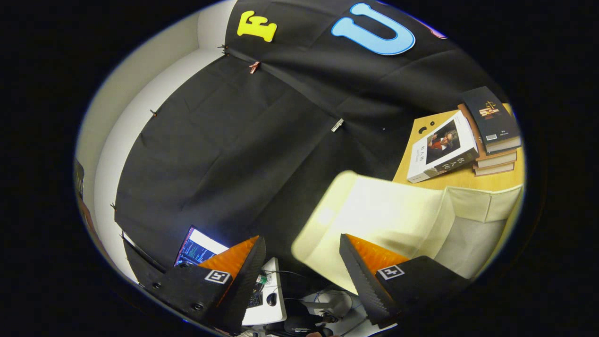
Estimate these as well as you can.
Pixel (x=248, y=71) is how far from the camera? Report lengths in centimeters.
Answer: 89.0 centimeters.
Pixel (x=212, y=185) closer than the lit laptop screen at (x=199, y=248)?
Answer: No.
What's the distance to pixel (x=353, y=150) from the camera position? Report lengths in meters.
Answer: 0.950 meters.
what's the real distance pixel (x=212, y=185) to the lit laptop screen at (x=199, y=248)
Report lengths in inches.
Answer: 16.1 inches.
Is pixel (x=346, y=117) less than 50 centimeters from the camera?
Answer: No.
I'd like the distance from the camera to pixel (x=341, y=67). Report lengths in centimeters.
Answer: 61.4 centimeters.
